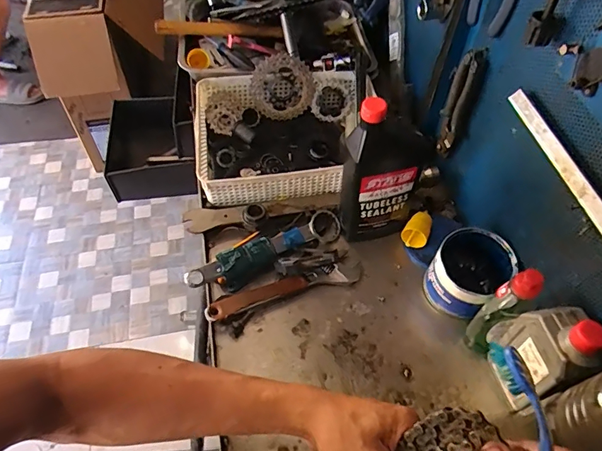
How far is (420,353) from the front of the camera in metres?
0.615

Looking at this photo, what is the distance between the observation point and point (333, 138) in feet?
2.678

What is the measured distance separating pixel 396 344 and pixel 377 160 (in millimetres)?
260

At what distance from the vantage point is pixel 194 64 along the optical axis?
0.848m

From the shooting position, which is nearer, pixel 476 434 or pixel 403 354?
pixel 476 434

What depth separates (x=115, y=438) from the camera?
1.244ft

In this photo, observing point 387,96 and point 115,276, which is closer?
point 387,96

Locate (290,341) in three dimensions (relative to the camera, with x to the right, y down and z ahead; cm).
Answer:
(-1.4, 16.2, 61.3)

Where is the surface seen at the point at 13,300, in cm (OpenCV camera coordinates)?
(-105.2, 27.6, 160.2)

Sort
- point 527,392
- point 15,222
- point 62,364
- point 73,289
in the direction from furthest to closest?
point 15,222
point 73,289
point 62,364
point 527,392

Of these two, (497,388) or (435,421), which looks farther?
(497,388)

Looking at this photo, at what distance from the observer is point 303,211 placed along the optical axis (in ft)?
2.364

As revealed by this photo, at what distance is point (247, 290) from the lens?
0.646 metres

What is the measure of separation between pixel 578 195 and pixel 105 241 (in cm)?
166.8

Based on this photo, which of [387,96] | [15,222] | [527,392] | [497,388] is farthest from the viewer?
[15,222]

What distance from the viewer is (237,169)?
79.4cm

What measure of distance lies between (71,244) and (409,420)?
1699mm

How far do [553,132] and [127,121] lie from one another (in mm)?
1217

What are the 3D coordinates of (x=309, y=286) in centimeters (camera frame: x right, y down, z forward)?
(1.2, 9.1, 65.6)

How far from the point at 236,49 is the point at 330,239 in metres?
0.440

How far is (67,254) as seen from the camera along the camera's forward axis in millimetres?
1711

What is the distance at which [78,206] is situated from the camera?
6.069 feet

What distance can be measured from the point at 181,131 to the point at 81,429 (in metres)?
0.859
